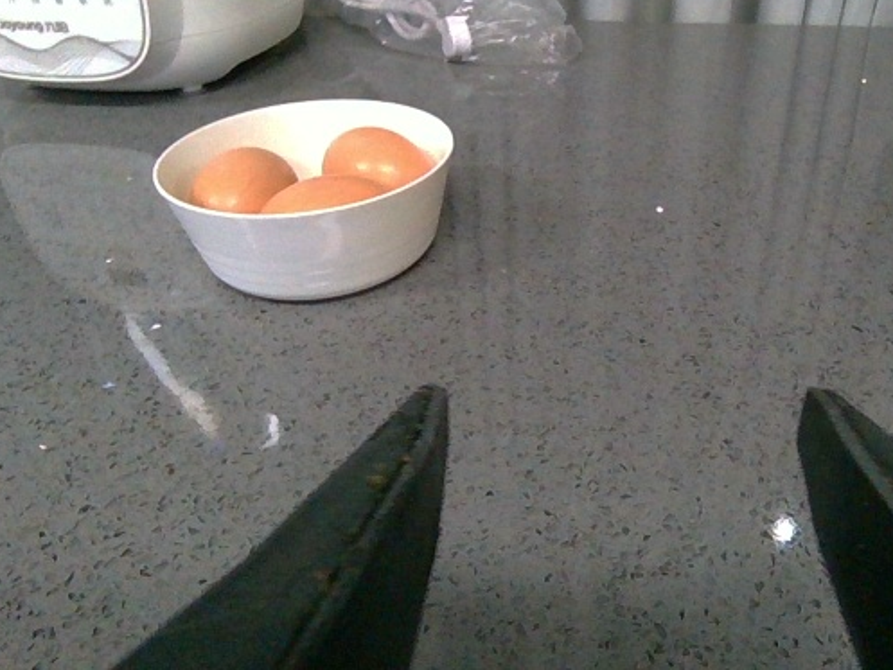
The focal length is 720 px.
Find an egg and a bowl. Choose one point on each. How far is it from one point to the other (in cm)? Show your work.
Egg: pixel (239, 176), depth ≈ 28.8 cm
Bowl: pixel (331, 252), depth ≈ 26.4 cm
Gap in the image plane ≈ 5.4 cm
Depth gap = 28.8 - 26.4 = 2.4 cm
Straight-line distance = √(gap in the image plane² + depth gap²) = √(5.4² + 2.4²) = 5.9 cm
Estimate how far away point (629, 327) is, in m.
0.274
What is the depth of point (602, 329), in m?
0.273
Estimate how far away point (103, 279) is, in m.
0.300
